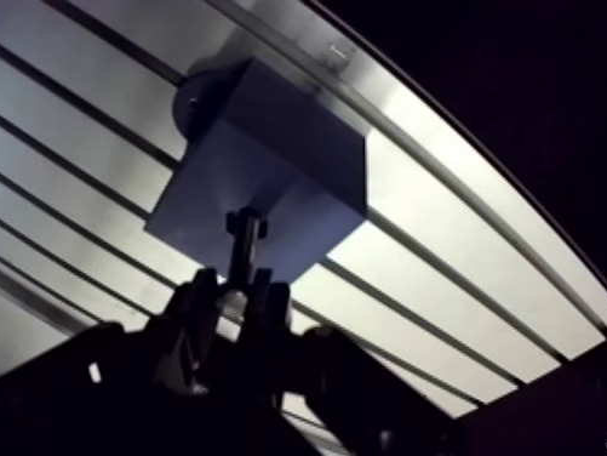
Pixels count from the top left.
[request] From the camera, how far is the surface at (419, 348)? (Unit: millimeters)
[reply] ~364 mm
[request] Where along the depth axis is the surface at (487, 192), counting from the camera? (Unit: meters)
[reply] ~0.259 m
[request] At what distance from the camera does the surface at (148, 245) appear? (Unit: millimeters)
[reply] ~317 mm
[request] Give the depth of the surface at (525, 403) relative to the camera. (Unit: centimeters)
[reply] ~206.8 cm
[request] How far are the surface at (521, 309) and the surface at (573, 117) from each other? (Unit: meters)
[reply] ~0.869 m
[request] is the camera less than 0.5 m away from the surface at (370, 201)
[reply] yes
